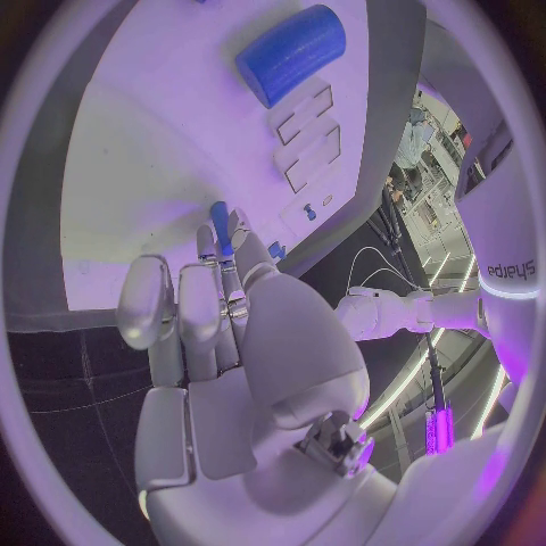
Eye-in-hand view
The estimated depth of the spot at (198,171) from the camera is 4in.
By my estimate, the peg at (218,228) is 5in from the camera.
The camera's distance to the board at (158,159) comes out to 3in.
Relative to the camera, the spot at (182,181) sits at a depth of 4in.
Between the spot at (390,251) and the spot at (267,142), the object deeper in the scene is the spot at (390,251).
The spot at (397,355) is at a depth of 35in.
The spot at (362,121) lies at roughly 6in from the camera.
